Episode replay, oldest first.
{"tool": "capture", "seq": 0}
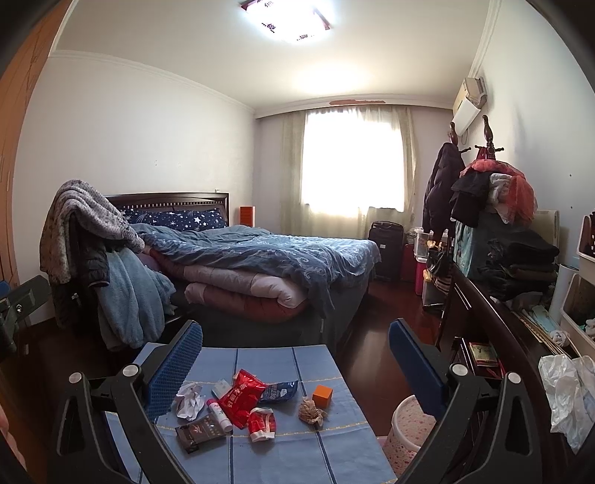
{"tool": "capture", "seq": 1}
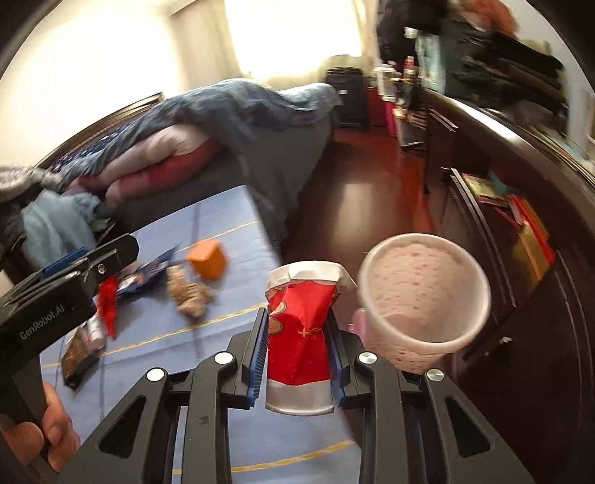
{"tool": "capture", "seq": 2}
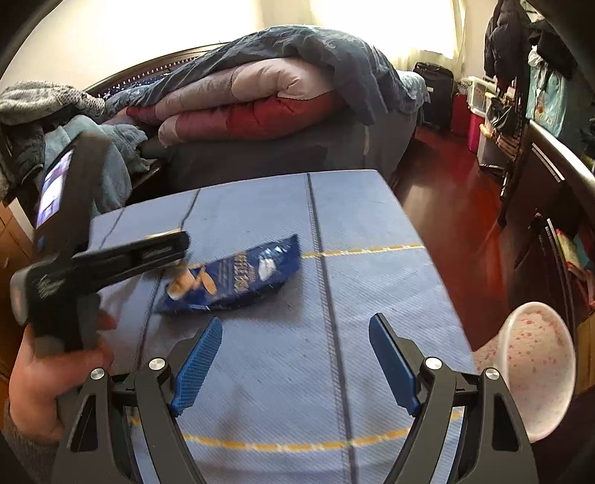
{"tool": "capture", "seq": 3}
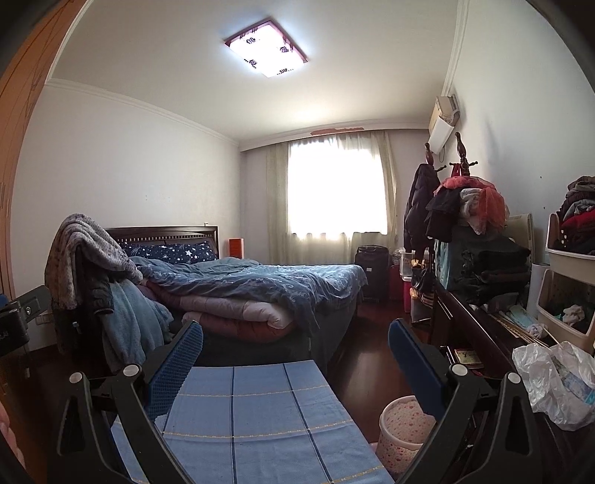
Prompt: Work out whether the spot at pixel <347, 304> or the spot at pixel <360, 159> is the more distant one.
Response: the spot at pixel <360, 159>

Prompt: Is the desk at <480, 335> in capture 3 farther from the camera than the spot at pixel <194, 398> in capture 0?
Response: yes

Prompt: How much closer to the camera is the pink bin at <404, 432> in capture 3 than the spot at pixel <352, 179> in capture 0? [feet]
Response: 8.6 ft

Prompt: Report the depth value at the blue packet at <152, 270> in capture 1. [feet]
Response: about 1.0 ft

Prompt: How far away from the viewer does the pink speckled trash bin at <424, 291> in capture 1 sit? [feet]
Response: about 1.5 ft

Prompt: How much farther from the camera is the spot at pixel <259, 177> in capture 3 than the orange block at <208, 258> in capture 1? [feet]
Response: 11.6 ft

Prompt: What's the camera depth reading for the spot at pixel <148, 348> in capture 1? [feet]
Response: about 0.7 ft

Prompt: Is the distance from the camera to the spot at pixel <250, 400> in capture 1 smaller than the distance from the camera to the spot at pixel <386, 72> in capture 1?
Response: yes

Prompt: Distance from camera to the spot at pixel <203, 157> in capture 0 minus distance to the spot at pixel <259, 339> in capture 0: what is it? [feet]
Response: about 6.4 ft

